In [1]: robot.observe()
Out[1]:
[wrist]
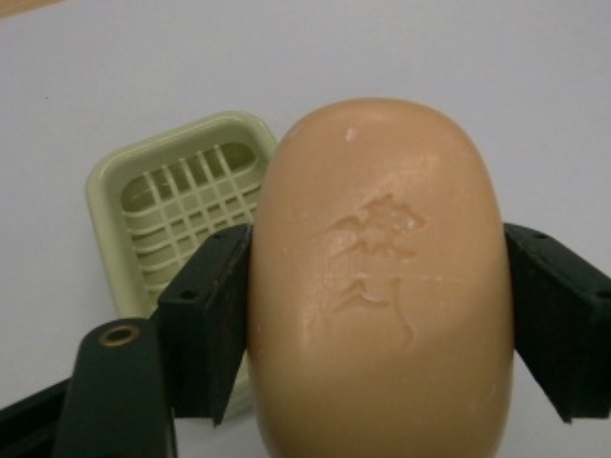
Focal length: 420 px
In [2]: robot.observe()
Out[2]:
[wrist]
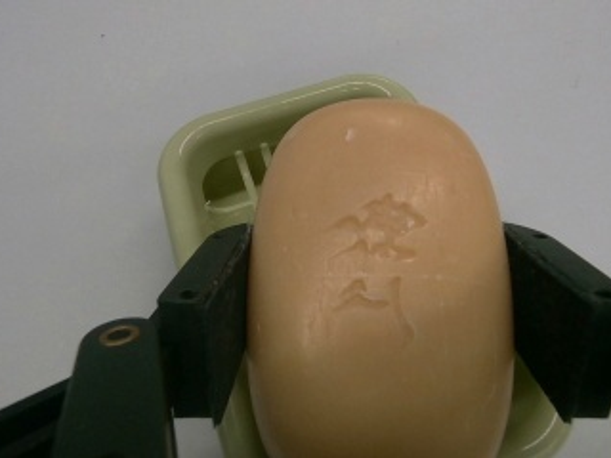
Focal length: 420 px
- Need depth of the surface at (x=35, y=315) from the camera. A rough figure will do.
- about 14cm
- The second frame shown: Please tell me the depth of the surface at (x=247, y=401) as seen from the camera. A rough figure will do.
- about 8cm
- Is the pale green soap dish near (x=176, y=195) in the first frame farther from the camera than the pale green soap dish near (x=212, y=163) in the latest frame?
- yep
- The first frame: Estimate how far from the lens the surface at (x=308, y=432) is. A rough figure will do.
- about 7cm
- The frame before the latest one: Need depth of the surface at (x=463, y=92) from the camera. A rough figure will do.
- about 24cm
